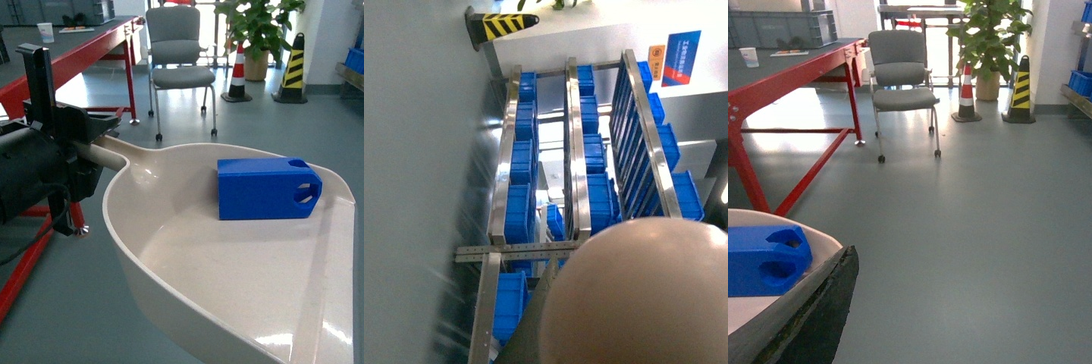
Relative to the gripper's current aim, how far over and up or down is the tray at (735, 314)? Reply in plain English.
=> 0.186 m to the left and 0.137 m down to line up with the tray at (735, 314).
How far ahead of the fingertips is the tray at (735, 314), measured along the gripper's pointing direction? Reply in plain English.
=> The tray at (735, 314): 0.077 m.
